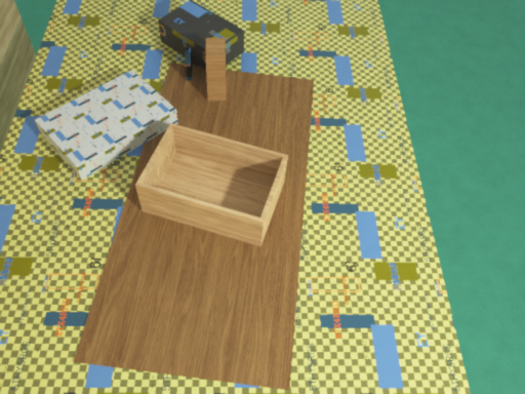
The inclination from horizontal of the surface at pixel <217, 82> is 90°.
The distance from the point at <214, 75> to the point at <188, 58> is 9.7 centimeters.
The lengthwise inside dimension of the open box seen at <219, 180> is 19.2 centimeters.
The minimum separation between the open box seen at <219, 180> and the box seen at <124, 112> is 5.0 centimeters.
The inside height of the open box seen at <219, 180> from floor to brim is 6.7 centimeters.
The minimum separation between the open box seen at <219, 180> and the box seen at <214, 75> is 13.8 centimeters.
